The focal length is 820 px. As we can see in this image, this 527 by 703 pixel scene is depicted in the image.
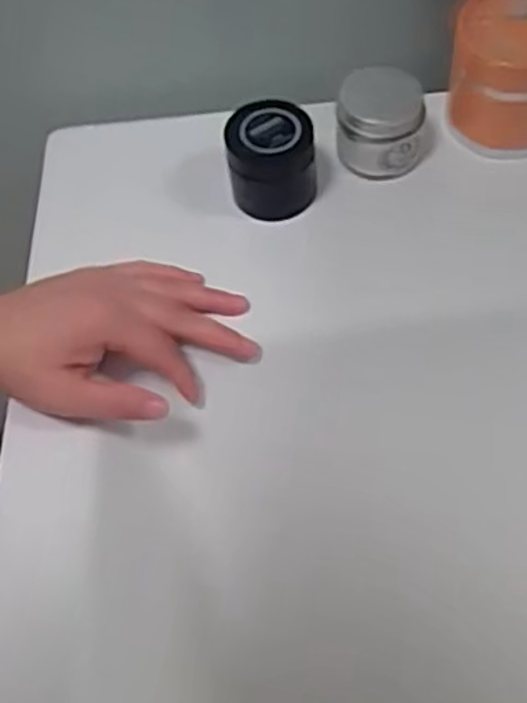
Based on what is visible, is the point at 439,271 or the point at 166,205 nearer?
the point at 439,271

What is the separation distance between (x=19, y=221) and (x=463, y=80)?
14.68 inches

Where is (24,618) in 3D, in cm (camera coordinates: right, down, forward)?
(-12.9, 14.3, 46.9)

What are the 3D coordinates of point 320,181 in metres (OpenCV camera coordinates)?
(0.040, -0.119, 0.563)

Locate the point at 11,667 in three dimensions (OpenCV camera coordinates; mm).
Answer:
(-132, 165, 460)

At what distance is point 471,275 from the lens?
1.678 feet

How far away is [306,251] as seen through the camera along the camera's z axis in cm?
53.8

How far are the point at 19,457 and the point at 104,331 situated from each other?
88 millimetres

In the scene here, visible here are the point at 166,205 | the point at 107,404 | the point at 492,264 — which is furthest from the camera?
the point at 166,205

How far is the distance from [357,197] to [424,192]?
47mm

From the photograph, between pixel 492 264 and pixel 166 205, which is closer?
pixel 492 264

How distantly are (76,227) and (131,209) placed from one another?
0.183 feet

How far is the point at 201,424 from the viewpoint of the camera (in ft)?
1.726

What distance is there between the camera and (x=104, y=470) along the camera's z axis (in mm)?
489

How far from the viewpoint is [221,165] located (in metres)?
0.574

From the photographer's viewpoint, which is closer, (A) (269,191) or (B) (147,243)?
(A) (269,191)

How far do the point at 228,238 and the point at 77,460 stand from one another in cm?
17.5

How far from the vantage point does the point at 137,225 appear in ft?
1.929

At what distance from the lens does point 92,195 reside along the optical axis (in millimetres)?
607

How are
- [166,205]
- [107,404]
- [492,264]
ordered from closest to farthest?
[107,404]
[492,264]
[166,205]

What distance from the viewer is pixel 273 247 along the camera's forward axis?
542 mm

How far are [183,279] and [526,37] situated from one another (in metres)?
0.273

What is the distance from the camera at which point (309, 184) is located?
0.538m
